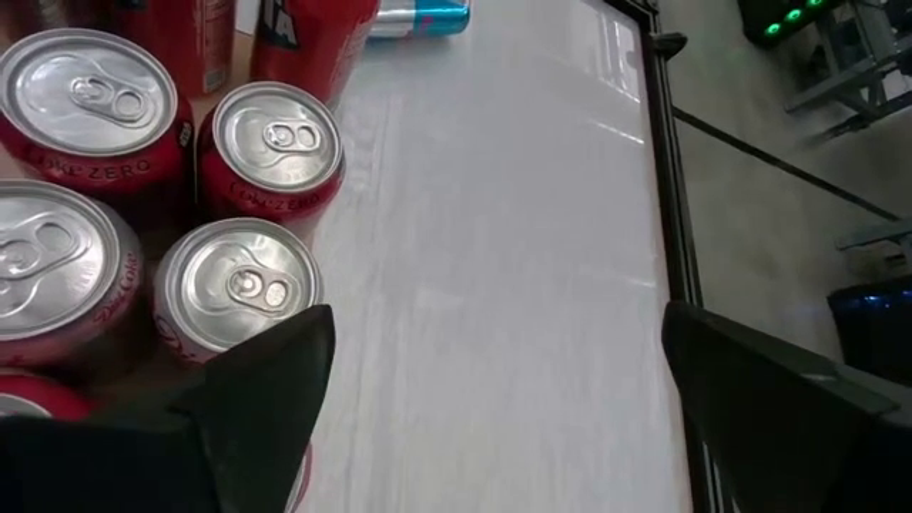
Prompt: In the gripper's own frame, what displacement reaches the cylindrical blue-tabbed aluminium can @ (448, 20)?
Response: Left by 15 millimeters / up by 112 millimeters / forward by 412 millimeters

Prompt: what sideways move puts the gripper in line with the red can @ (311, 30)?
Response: Left by 88 millimeters

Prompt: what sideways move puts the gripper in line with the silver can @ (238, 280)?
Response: Left by 91 millimeters

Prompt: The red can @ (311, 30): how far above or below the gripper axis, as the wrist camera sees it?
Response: Up by 82 millimeters

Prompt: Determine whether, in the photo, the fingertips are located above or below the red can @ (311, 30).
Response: Below

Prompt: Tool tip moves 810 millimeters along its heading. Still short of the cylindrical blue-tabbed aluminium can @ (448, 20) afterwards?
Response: Nope

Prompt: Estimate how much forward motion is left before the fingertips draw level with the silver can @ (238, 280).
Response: 64 millimeters

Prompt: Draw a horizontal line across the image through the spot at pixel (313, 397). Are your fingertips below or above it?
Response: Above

